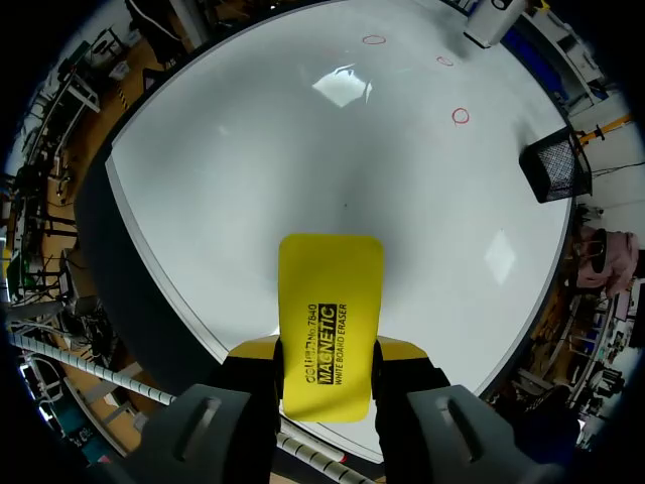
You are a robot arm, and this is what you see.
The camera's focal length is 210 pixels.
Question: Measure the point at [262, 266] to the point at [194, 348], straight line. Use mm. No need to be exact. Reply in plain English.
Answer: The estimated distance from the point at [194, 348] to the point at [262, 266] is 109mm.

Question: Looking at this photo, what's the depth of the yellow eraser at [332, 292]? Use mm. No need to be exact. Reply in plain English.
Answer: Looking through the camera, the yellow eraser at [332, 292] is about 88mm away.

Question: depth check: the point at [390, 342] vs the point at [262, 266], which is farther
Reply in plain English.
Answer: Between the point at [262, 266] and the point at [390, 342], the one that lies farther from the camera is the point at [262, 266].

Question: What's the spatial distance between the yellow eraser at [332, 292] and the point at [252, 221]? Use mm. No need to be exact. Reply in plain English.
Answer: The distance from the yellow eraser at [332, 292] to the point at [252, 221] is 105mm.

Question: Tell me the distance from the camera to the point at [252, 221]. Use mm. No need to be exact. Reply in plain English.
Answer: The distance between the lens and the point at [252, 221] is 162mm.

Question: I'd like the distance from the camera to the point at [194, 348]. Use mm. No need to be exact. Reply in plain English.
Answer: The point at [194, 348] has a depth from the camera of 154mm.

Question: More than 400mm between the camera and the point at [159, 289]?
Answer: no

